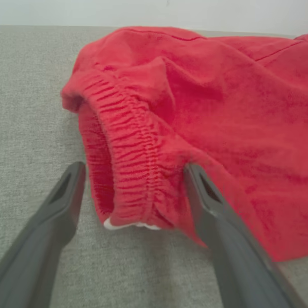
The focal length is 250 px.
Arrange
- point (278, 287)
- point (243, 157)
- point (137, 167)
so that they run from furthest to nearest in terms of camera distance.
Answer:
1. point (243, 157)
2. point (137, 167)
3. point (278, 287)

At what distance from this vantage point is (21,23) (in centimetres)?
47.5

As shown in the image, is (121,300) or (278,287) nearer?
(278,287)

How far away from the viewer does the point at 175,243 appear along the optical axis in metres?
0.135

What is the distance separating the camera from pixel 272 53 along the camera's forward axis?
20.7 centimetres

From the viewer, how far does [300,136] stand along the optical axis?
189mm

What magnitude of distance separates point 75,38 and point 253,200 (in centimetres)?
26.8

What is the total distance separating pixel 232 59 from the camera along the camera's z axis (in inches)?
7.01

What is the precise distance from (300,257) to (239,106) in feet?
0.339

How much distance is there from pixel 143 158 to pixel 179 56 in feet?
0.284

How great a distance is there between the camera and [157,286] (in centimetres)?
12.0

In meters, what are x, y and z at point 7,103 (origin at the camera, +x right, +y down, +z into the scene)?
(-0.115, -0.040, 0.182)

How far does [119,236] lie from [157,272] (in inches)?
1.07

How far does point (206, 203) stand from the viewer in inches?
3.34

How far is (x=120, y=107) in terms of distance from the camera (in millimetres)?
104

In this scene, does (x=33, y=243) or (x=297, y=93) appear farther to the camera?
(x=297, y=93)

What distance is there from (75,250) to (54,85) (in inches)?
5.75

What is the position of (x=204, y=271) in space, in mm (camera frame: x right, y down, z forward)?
(26, 62, 130)

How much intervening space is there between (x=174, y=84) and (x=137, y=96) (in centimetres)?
5.0

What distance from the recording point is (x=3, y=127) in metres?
0.164

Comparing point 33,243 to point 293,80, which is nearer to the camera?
point 33,243

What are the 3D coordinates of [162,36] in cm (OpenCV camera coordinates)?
(0.5, -7.2, 15.5)

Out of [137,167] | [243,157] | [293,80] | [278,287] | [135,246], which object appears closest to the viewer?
[278,287]
